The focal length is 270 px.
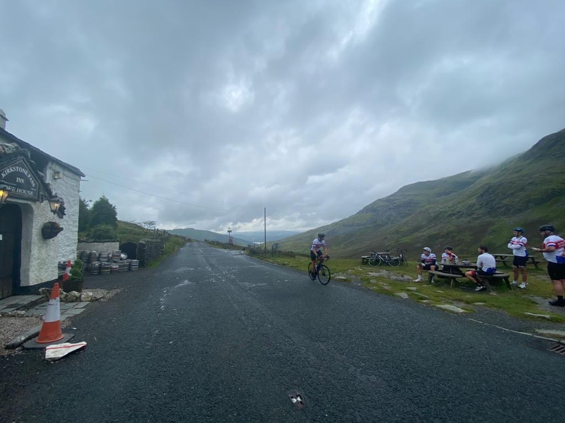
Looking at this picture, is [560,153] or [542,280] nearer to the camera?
[542,280]

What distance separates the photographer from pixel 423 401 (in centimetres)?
294

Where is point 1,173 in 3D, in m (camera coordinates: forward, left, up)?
(6.44, 6.65, 0.89)

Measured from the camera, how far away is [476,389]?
3.15 m

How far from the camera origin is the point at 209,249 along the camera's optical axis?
45531mm

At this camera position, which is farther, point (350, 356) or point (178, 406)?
point (350, 356)

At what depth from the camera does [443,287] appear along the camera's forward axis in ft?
31.9

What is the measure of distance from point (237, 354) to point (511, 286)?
9.64 meters

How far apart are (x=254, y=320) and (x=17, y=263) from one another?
292 inches

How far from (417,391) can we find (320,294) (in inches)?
208

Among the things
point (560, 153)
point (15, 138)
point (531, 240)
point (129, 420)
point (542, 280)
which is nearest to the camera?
point (129, 420)

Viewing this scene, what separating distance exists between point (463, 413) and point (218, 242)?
7676cm

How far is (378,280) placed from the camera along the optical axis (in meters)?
11.5

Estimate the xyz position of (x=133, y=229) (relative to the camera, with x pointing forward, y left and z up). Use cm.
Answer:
(4356, 2390, -296)

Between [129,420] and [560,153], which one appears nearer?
[129,420]

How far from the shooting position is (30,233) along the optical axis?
8.03m

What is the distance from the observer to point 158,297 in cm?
841

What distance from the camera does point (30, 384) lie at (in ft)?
11.2

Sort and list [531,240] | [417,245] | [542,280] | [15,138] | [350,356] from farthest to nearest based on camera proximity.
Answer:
[417,245] → [531,240] → [542,280] → [15,138] → [350,356]

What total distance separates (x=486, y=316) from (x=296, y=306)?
14.3 feet

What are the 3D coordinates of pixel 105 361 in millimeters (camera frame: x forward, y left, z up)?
(3996, 2598, -2209)

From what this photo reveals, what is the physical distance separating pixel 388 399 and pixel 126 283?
11.2m

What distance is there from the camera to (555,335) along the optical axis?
4785mm
